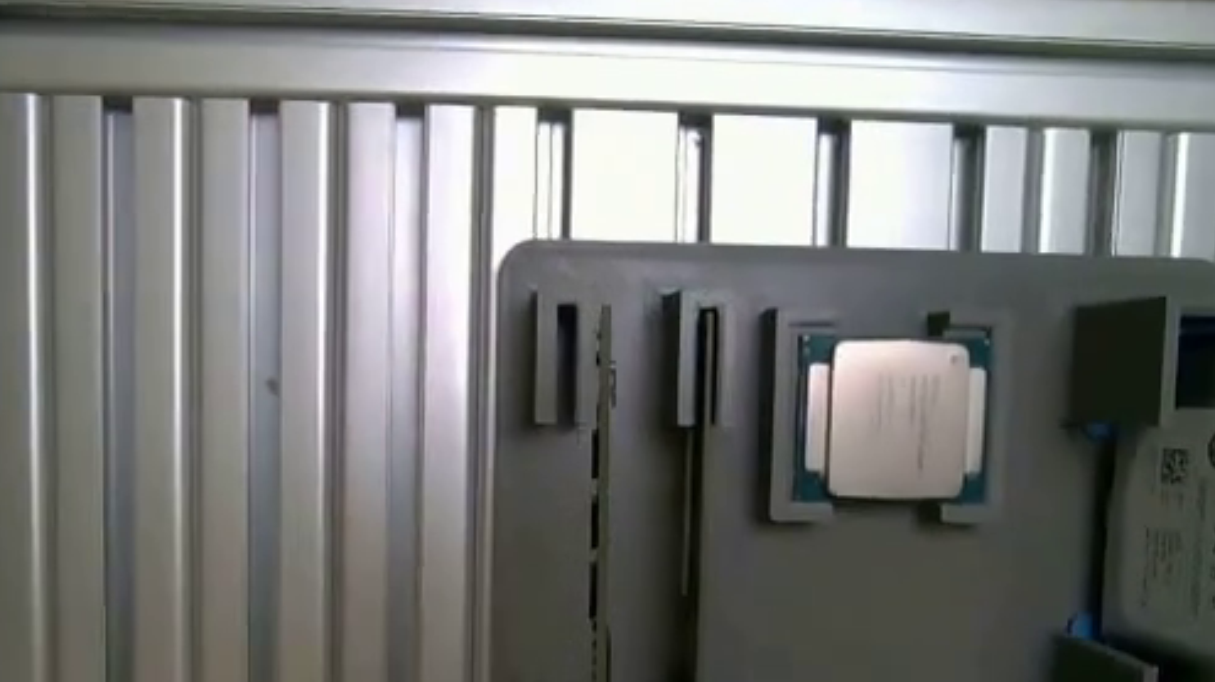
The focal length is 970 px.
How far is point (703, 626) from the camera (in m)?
0.258
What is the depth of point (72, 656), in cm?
27.2
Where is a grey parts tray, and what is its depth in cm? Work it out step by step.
Position in the image: (852, 634)
Edge pixels: (495, 531), (1088, 563)
Span in the image = sqrt((1088 - 495)^2 + (563 - 531)^2) = 594 px
Real span: about 17.1 cm
Depth = focal length * real span / span in the image = 970 * 17.1 / 594 = 27.9 cm
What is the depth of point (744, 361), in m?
0.267
